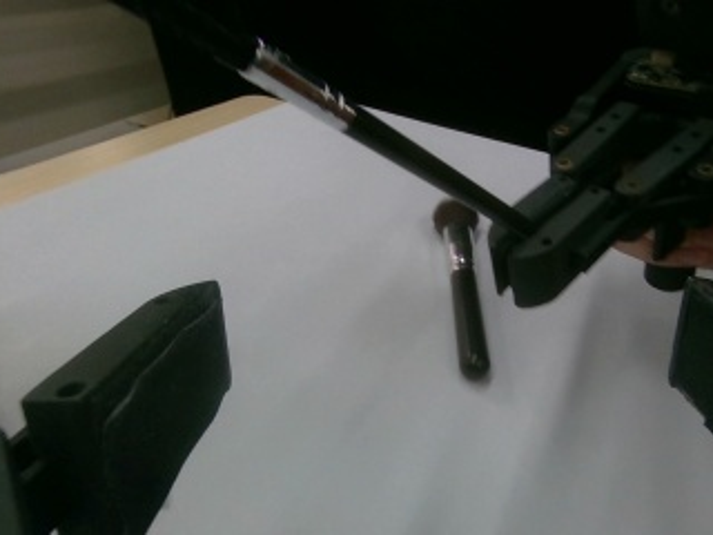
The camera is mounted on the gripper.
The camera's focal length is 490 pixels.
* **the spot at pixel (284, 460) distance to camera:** 0.214 m.
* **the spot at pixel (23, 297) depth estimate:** 0.297 m.
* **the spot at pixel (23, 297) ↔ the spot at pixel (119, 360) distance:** 0.281 m.
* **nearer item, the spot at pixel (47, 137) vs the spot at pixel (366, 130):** The spot at pixel (366, 130).
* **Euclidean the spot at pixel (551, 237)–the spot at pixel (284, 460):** 0.149 m.
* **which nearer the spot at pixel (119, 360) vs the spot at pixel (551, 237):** The spot at pixel (119, 360).
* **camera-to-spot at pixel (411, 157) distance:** 0.104 m.
